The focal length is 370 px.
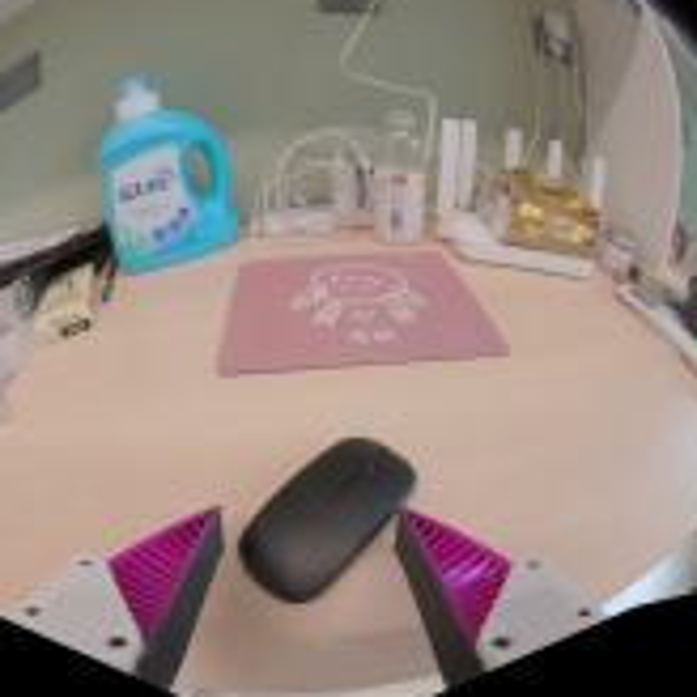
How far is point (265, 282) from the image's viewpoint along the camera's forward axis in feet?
1.36

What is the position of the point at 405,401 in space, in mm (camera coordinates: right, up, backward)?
(44, -39, -275)

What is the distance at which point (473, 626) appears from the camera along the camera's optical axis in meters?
0.07

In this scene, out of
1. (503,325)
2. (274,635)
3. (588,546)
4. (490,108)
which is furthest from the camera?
(490,108)

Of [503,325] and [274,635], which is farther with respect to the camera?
[503,325]

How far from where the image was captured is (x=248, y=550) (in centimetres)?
16.1

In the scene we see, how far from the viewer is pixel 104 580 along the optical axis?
7.3cm

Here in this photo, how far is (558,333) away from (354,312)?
0.722 feet

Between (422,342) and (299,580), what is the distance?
0.23m

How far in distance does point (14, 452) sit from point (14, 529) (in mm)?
83

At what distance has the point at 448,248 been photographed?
49.4 cm

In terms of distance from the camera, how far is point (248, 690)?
11.6cm

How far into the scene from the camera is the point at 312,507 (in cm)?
17.5

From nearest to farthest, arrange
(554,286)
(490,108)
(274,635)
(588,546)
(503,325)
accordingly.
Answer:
(274,635)
(588,546)
(503,325)
(554,286)
(490,108)

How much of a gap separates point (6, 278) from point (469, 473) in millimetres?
574

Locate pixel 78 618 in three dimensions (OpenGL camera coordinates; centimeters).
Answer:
(-6.5, -6.6, -5.3)

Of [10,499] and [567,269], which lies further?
[567,269]

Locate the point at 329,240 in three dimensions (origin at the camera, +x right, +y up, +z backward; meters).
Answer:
(-0.024, 0.152, -0.507)

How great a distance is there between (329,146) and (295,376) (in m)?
0.40

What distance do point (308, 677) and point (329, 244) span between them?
1.566 ft

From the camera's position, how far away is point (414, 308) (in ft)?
1.22

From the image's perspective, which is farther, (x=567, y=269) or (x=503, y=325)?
(x=567, y=269)

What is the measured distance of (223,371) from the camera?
0.30m
